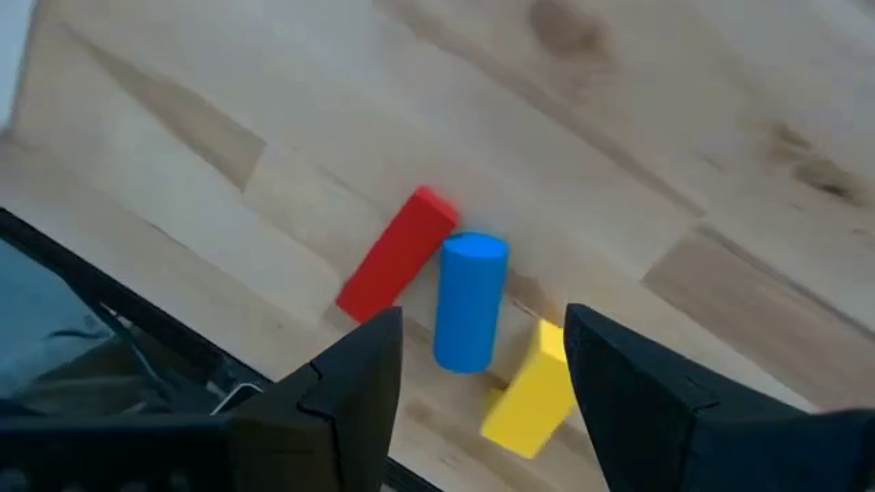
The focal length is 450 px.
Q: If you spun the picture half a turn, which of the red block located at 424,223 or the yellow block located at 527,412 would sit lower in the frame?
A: the red block
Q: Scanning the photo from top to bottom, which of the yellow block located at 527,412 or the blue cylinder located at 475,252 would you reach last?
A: the yellow block
